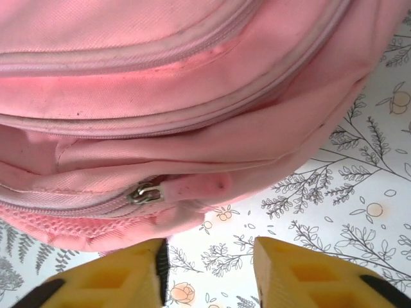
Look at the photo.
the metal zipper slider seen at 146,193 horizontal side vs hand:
left
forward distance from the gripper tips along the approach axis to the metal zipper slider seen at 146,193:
2.4 cm
